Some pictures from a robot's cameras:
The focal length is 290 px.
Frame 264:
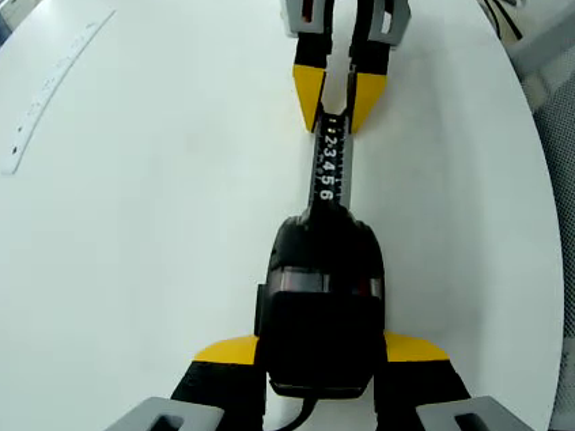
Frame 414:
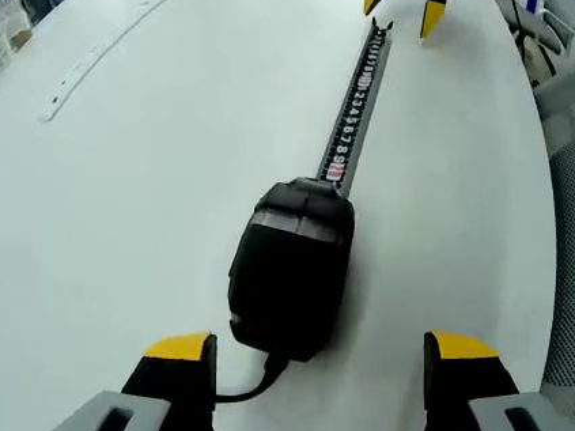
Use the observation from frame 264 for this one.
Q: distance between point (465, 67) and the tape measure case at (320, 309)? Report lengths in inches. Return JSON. {"result_in": 11.8}
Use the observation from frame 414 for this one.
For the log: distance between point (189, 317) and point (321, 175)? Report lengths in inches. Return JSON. {"result_in": 5.4}
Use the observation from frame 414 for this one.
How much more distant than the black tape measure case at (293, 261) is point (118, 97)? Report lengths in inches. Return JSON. {"result_in": 6.4}
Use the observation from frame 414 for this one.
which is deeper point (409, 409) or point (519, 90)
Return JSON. {"result": "point (519, 90)"}
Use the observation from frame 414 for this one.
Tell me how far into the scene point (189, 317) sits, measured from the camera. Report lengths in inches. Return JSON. {"result_in": 7.1}
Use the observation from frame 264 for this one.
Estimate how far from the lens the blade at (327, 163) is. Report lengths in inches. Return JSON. {"result_in": 7.7}
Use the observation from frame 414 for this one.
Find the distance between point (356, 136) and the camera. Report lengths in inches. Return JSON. {"result_in": 8.4}
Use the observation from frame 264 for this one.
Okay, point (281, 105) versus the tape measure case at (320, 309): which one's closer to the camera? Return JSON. {"result": "tape measure case at (320, 309)"}
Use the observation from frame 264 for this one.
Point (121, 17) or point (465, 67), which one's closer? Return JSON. {"result": "point (465, 67)"}
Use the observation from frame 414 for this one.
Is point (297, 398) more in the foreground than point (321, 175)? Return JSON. {"result": true}
